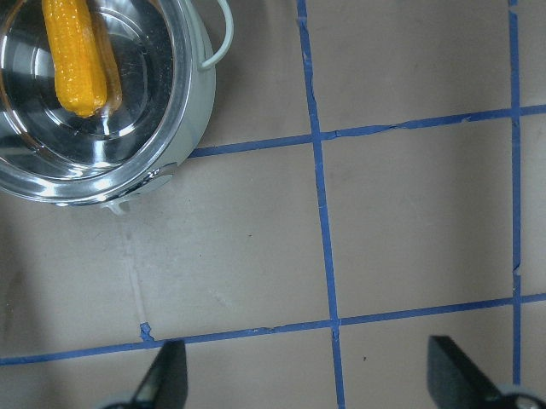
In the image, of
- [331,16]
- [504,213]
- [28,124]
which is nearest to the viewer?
[28,124]

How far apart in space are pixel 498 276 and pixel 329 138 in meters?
0.28

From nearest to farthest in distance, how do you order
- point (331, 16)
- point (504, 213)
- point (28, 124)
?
1. point (28, 124)
2. point (331, 16)
3. point (504, 213)

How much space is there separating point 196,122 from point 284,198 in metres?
0.15

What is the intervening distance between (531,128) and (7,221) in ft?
2.10

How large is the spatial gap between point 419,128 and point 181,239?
316 mm

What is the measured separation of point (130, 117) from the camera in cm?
42.5

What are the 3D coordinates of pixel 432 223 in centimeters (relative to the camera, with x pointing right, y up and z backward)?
(19.1, -2.7, -48.6)

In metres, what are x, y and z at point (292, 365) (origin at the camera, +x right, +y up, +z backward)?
(0.019, -0.216, -0.520)

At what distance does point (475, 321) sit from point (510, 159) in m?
0.21

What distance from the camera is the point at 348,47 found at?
1.466ft

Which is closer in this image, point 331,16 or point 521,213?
point 331,16

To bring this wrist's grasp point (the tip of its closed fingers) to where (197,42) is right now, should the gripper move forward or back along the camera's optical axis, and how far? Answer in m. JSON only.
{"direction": "forward", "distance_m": 0.170}

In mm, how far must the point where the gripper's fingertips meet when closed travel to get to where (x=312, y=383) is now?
410

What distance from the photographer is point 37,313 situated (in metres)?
0.50

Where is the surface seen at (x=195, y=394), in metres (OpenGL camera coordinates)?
(-0.110, -0.259, -0.528)

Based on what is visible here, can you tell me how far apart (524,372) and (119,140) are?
0.59 metres

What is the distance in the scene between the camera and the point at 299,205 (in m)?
0.48

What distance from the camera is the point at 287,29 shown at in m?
0.44

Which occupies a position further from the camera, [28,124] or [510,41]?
[510,41]

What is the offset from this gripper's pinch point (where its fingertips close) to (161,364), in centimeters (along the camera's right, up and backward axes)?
(-4.8, 0.8, 3.4)

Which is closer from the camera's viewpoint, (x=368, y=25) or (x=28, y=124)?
(x=28, y=124)

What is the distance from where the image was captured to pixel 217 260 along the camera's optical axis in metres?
0.49

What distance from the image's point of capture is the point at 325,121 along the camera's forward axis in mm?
462

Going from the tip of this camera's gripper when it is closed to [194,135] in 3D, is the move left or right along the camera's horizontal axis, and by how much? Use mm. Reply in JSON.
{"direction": "left", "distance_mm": 93}

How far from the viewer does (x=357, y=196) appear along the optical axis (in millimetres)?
479

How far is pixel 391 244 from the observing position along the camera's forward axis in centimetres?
49.1
